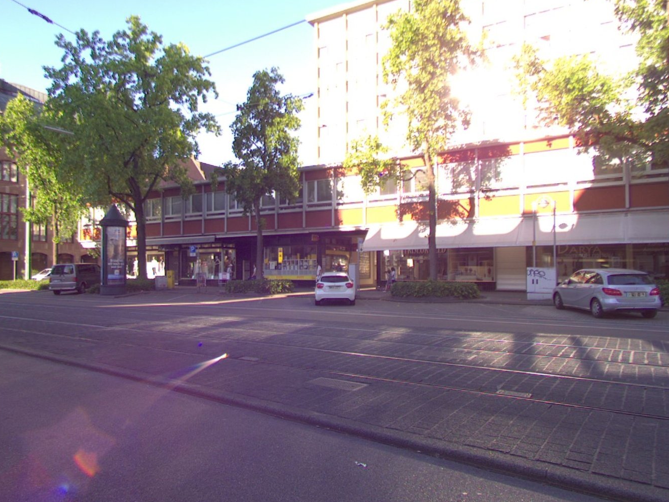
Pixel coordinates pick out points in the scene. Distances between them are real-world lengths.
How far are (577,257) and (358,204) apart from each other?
44.9ft

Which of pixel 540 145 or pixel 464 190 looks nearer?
pixel 540 145

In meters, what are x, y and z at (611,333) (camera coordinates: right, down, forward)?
(6.52, 1.91, 12.61)

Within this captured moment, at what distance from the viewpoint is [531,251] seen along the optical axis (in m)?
28.5

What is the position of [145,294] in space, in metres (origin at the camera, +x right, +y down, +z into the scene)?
(-12.33, 2.78, 31.68)

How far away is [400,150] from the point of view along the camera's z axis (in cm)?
2490

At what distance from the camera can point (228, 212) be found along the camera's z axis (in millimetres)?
36731

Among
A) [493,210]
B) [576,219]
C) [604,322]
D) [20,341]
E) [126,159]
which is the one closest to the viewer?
[20,341]

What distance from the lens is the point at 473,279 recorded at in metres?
30.5

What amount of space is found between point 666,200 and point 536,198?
17.3ft

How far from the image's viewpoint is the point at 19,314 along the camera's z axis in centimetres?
1545

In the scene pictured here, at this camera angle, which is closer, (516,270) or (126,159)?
(516,270)

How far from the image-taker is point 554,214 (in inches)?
930

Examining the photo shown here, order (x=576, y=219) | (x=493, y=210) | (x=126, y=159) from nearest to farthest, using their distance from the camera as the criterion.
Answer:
(x=576, y=219), (x=493, y=210), (x=126, y=159)

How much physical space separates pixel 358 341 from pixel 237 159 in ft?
67.4

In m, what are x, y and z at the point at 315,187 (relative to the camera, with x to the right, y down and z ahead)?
(-1.32, -4.08, 33.34)

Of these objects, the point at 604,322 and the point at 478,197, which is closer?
the point at 604,322

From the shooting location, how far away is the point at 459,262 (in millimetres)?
32735

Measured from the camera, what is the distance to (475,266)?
117 feet

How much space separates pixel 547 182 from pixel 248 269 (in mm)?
24162

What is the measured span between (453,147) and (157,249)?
27.5 metres

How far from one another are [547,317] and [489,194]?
1161 cm

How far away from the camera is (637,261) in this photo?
31.1m
